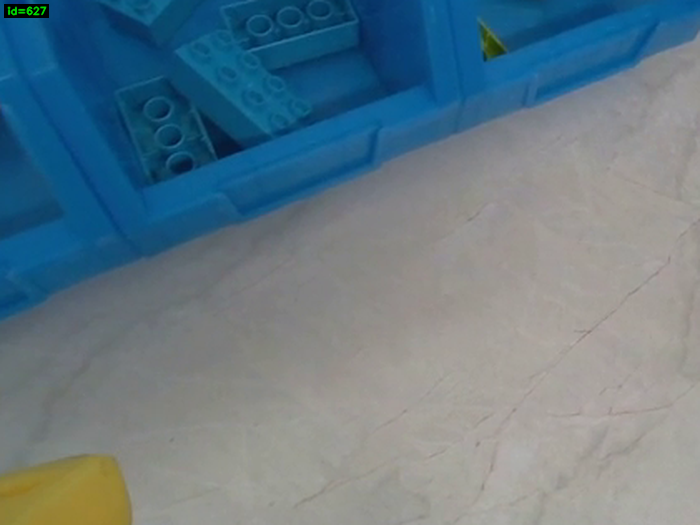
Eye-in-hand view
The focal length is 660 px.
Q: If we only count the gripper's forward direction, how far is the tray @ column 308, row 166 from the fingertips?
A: 20.1 centimeters
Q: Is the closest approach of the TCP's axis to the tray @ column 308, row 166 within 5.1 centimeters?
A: no
